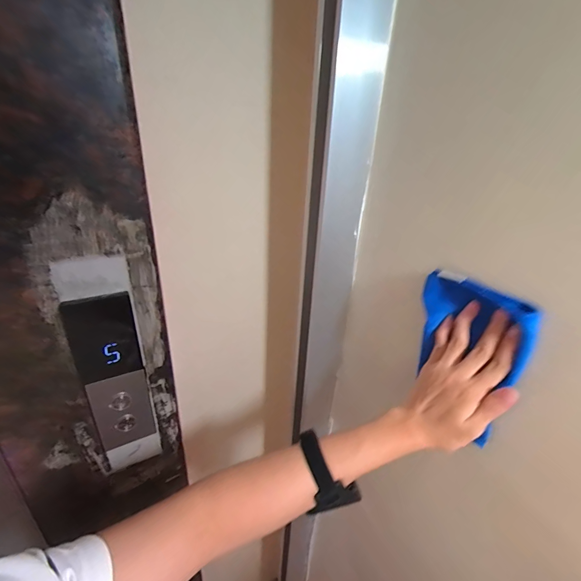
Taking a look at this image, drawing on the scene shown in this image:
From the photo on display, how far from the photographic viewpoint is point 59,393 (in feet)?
1.628

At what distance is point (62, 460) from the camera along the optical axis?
540 millimetres

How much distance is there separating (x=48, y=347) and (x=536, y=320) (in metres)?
0.590

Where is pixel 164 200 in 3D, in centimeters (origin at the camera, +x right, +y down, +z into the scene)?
(-19.0, -13.6, 49.3)

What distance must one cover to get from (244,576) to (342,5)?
65.04 inches

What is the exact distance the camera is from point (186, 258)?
0.560 m

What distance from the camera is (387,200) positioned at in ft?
1.610

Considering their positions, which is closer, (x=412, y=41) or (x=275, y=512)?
(x=275, y=512)

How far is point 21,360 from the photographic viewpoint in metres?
0.448

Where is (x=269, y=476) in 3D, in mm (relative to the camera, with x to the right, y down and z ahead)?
(-22, 197, 347)

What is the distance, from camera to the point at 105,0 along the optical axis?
0.358 m

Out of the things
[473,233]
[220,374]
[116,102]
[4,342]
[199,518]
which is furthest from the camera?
[220,374]

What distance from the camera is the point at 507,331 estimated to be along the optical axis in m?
0.331

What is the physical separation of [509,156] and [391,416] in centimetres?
41.2

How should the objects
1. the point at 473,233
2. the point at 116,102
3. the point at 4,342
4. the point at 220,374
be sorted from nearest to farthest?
the point at 116,102 < the point at 4,342 < the point at 473,233 < the point at 220,374

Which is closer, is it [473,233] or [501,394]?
[501,394]

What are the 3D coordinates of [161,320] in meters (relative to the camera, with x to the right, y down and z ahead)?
(-0.206, 0.048, 0.526)

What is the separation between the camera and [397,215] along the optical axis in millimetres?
506

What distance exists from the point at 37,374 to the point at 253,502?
14.40 inches

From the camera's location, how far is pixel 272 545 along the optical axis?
1266mm

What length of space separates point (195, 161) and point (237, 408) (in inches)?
21.74

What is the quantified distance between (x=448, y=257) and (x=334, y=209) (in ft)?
0.740

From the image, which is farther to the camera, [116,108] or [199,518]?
[116,108]
